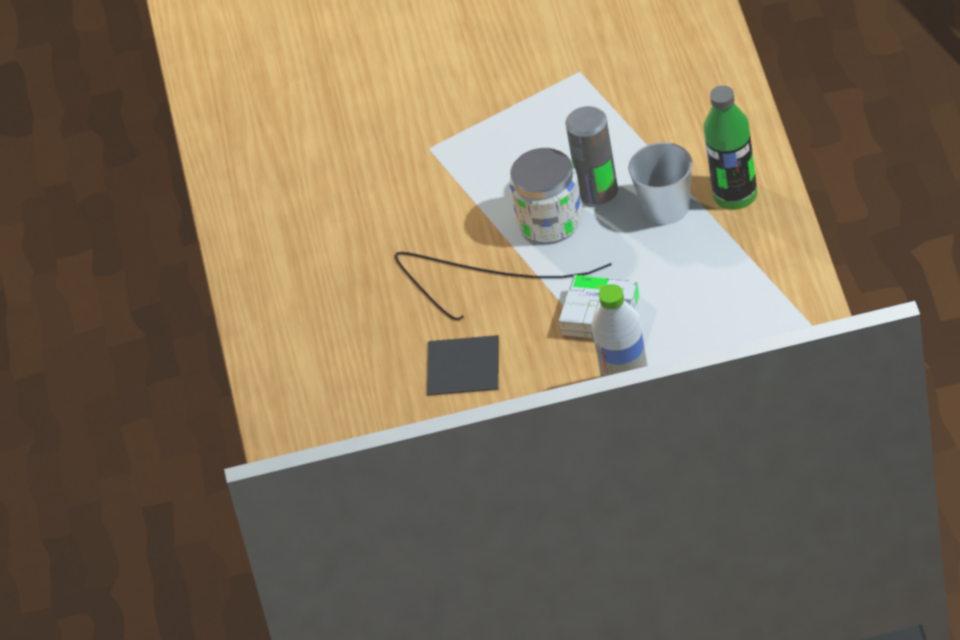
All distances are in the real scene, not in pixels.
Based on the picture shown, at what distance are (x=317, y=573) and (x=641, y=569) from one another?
38.6 centimetres

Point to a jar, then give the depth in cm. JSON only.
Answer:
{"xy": [545, 195], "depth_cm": 538.7}

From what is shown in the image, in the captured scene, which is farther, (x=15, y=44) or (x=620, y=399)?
(x=15, y=44)

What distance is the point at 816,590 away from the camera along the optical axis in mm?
5065

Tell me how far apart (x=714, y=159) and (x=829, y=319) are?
0.259 metres

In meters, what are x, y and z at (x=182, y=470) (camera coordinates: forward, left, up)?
(6.095, 0.422, -0.213)

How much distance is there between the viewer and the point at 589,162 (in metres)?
5.421

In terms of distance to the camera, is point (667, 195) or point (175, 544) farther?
point (175, 544)

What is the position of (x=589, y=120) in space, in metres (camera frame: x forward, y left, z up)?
(5.398, -0.138, 0.251)

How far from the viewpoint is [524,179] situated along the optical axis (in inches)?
212.56

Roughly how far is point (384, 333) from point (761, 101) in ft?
1.963

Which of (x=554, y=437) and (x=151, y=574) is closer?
(x=554, y=437)

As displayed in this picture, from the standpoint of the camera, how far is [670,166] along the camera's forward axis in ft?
17.880

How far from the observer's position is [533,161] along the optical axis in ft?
17.776

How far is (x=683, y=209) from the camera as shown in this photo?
543.3cm

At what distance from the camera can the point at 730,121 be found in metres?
5.344

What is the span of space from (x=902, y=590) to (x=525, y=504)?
1.720 feet

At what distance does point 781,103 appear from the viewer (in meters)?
6.422

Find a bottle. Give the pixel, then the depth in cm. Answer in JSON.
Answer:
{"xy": [729, 151], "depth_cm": 536.7}
